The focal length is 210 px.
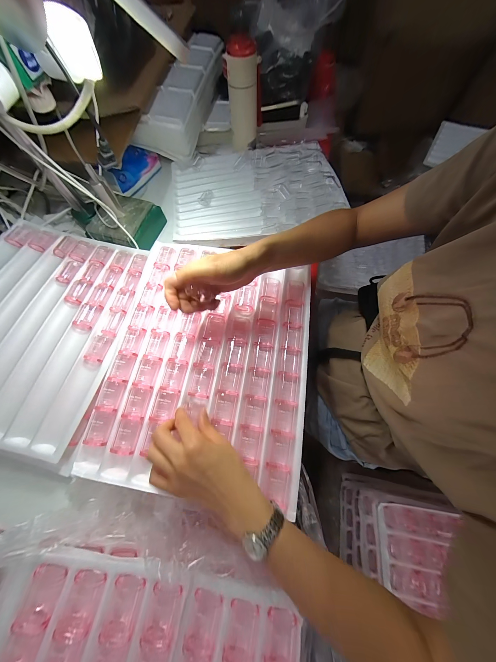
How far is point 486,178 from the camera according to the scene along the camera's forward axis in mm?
194

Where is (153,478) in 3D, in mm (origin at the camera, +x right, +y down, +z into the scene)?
(-107, 167, 243)

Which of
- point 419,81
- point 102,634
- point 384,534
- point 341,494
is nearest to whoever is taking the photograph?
point 102,634

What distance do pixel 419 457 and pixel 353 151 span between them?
1363 mm

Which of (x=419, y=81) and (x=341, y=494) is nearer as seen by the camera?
(x=341, y=494)

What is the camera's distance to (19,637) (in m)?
0.205

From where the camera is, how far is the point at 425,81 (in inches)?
37.92

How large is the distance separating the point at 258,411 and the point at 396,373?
186 mm

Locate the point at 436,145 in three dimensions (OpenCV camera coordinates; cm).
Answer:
(71.7, -70.6, 81.6)

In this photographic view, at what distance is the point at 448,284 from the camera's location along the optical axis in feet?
0.682

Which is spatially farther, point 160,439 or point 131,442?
point 131,442

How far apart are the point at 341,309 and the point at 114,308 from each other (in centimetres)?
46.7

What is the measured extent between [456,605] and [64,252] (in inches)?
28.78

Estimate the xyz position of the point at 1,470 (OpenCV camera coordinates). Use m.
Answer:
(-0.401, 0.226, 0.349)

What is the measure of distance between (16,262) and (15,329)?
0.456ft

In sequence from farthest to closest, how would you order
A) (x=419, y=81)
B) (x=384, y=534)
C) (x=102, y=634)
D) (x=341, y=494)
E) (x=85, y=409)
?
(x=419, y=81) → (x=341, y=494) → (x=384, y=534) → (x=85, y=409) → (x=102, y=634)

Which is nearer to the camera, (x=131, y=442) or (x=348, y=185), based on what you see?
(x=131, y=442)

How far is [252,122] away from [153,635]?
37.51 inches

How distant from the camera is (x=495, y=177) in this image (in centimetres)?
18.6

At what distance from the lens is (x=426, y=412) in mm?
208

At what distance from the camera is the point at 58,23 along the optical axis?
15.9cm

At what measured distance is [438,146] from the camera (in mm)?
809

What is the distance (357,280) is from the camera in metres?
0.796
